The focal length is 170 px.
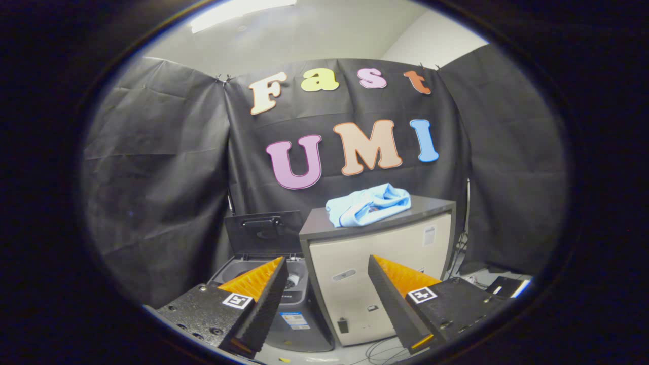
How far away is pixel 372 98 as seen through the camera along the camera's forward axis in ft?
2.605

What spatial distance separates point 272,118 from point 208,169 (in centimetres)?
46.5

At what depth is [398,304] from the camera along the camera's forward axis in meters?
0.064

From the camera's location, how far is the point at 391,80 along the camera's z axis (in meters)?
0.782

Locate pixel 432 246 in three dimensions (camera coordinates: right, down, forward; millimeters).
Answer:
(263, 164, 334)

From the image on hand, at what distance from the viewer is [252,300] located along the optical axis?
0.064 metres

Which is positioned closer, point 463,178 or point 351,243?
point 351,243

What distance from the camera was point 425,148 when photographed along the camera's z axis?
80.1cm

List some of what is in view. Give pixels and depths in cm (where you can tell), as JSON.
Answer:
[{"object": "washing machine", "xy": [294, 304], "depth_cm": 32.7}, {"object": "pale cabinet", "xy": [353, 295], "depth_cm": 33.3}, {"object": "black cloth wall", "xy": [156, 192]}, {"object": "clothes", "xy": [368, 205], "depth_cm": 34.7}]

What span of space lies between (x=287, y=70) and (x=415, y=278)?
1.250 m

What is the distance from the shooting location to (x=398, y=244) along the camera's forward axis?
32.6 cm

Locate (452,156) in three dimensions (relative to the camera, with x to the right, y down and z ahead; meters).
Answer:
(0.761, -0.231, 0.787)

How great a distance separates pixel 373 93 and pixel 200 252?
131.1 cm

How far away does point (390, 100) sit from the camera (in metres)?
0.791

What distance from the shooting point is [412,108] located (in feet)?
2.594

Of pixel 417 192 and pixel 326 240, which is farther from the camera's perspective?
pixel 417 192

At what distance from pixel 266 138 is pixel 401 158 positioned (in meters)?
0.738

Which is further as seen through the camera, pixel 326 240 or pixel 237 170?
pixel 237 170
